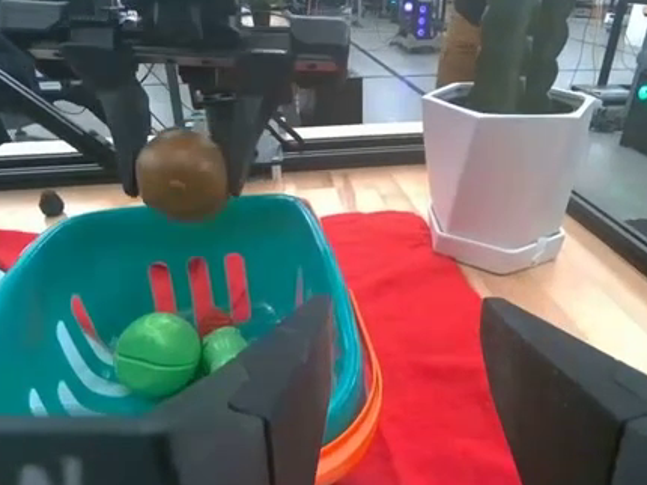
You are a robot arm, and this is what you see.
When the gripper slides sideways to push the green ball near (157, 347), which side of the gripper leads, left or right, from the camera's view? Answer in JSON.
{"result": "left"}

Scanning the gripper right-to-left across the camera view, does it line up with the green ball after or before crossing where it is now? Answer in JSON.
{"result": "after"}

